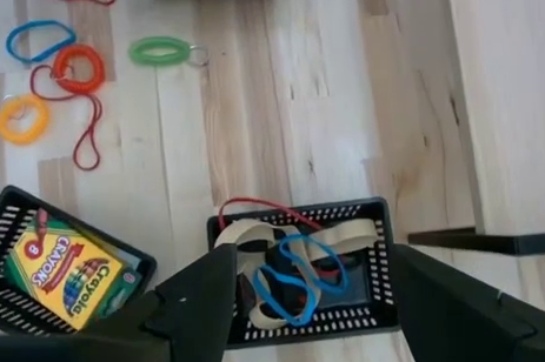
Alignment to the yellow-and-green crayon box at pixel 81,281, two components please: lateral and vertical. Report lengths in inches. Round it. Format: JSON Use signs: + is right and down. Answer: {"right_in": -7, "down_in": 6}
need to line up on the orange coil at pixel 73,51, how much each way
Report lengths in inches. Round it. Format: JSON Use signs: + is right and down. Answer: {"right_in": -9, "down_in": -2}
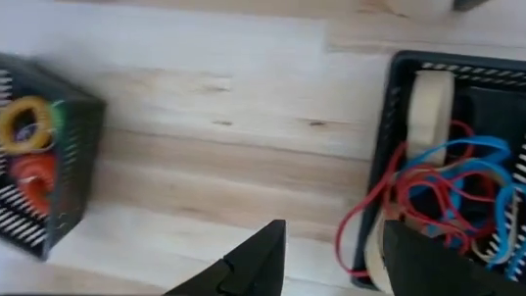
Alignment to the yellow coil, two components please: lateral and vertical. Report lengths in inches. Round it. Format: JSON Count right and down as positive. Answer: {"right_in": -10, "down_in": -1}
